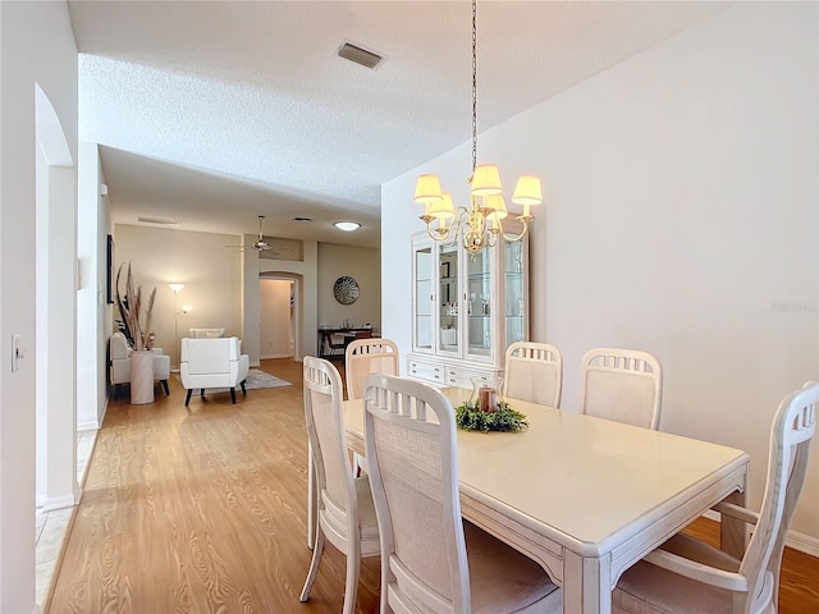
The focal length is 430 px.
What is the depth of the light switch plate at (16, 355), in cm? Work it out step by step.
Edges: (16, 334), (16, 371)
Real size ≈ 12.5 cm
Size in the image = 371 - 334 = 37 px
Distance from the camera = focal length * real size / size in the image = 430 * 12.5 / 37 = 145.3 cm
